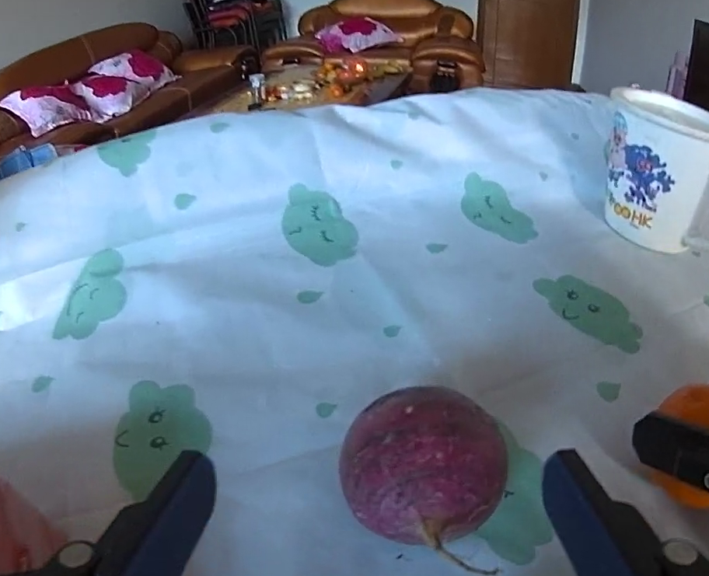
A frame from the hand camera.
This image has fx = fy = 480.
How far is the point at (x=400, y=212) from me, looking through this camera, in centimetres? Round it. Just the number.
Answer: 31
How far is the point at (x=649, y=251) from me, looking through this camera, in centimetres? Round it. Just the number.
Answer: 28
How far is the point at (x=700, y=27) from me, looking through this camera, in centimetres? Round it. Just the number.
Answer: 126
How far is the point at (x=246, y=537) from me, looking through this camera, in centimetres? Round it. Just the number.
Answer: 14
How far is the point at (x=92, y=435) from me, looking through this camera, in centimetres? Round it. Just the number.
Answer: 18
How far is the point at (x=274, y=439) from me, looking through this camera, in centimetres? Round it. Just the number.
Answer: 18
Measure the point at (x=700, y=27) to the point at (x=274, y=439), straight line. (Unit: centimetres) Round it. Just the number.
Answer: 205
